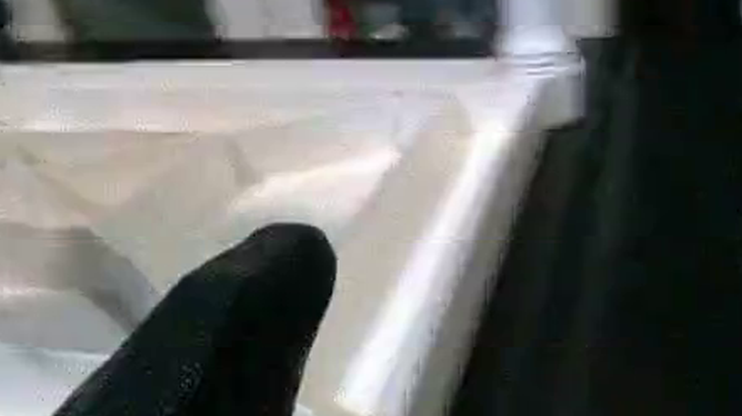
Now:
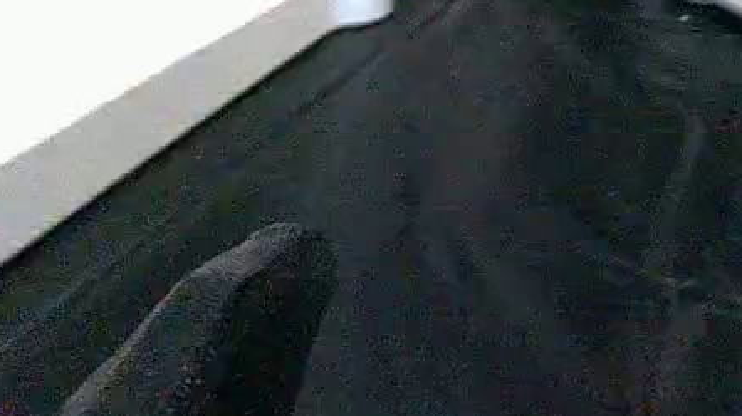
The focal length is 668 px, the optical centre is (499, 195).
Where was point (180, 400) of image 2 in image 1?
on the gripper
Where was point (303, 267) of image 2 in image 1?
on the gripper
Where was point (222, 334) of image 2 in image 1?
on the gripper
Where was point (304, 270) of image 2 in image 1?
on the gripper
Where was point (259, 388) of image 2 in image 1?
on the gripper
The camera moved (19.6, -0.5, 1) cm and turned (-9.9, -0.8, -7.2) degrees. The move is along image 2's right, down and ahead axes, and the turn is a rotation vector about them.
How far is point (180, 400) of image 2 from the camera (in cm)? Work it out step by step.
In image 1: it moves with the camera, so can't triangulate
Estimated depth ≈ 6.1 cm
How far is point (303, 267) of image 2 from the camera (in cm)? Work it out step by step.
In image 1: it moves with the camera, so can't triangulate
Estimated depth ≈ 8.7 cm
